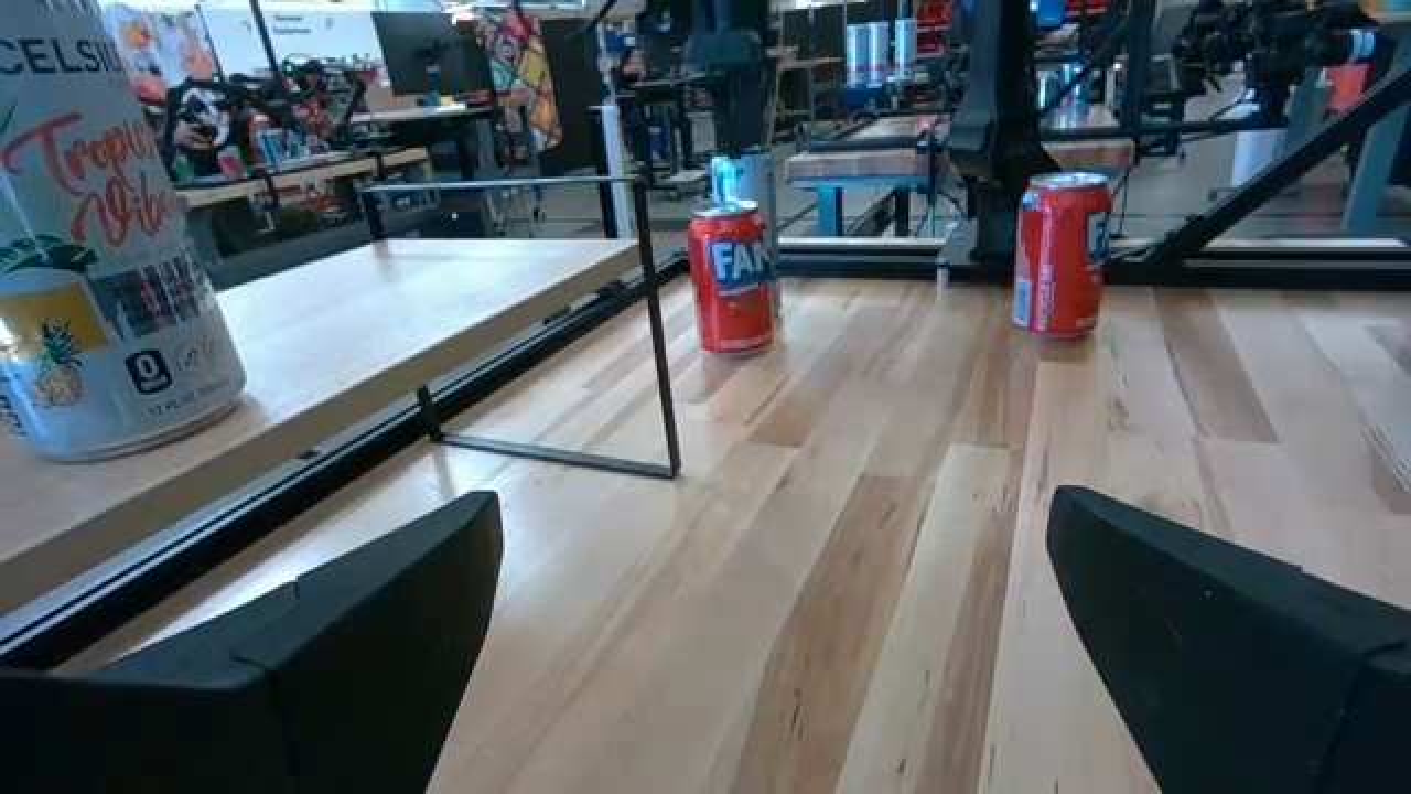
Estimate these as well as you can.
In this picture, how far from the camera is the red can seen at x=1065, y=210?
approx. 0.533 m
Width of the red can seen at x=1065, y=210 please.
approx. 0.066 m
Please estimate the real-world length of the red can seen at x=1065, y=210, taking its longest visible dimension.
approx. 0.126 m
